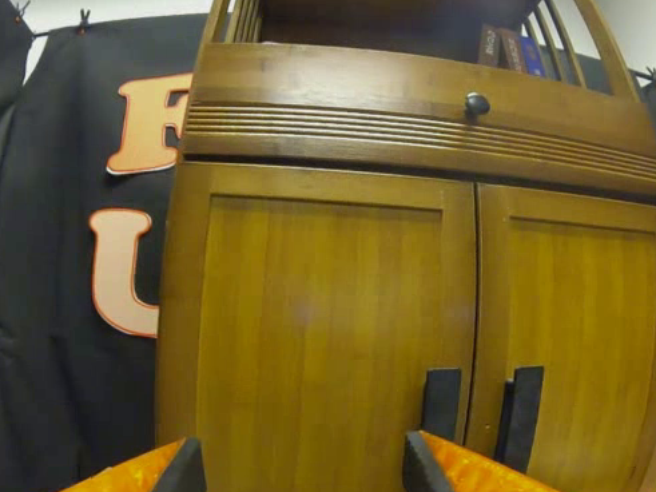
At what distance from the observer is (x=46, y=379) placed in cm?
85.1

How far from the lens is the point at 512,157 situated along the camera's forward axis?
41.8 centimetres

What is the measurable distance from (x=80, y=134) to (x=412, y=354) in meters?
1.033

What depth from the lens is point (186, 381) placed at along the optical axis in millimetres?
345

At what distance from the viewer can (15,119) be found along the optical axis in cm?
92.1

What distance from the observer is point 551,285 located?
0.399m

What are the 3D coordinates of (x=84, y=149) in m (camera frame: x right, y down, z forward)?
(-0.623, -0.287, 0.948)

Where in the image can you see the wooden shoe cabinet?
(412,149)

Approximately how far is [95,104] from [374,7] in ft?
2.505

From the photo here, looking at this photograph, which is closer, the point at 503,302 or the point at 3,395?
the point at 503,302

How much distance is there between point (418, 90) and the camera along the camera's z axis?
0.424m

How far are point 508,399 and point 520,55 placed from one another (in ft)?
2.286

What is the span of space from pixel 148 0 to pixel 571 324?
150.8 cm

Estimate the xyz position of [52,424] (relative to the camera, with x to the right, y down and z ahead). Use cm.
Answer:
(-69.5, 52.2, 83.7)

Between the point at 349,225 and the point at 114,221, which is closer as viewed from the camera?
the point at 349,225

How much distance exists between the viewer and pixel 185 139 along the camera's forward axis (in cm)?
39.0

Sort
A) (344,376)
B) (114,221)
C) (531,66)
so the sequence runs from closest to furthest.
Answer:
(344,376) < (531,66) < (114,221)

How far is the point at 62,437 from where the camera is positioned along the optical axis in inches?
33.23
